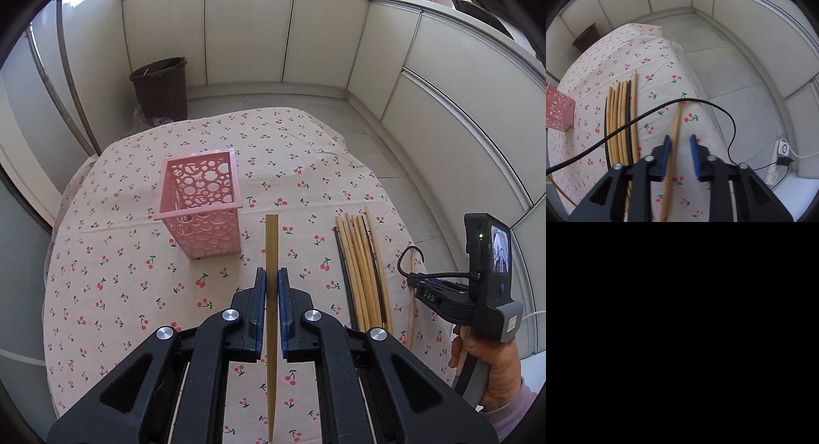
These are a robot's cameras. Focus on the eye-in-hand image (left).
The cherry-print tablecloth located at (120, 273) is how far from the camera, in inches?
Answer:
Approximately 8.6 in
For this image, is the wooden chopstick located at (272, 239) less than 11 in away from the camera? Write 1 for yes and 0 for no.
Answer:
1
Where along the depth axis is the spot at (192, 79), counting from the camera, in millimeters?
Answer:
Approximately 841 mm
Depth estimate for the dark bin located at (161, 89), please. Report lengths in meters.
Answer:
Approximately 0.618 m
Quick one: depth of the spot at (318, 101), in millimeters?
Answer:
Approximately 1049 mm
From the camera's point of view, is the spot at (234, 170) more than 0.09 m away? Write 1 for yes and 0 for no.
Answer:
1
